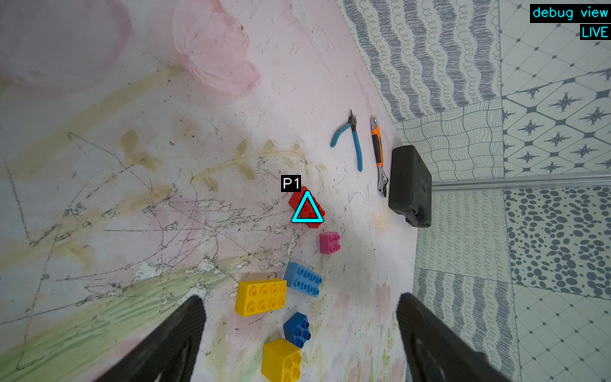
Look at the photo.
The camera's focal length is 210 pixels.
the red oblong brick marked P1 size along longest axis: 2.7in
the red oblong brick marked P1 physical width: 1.4in
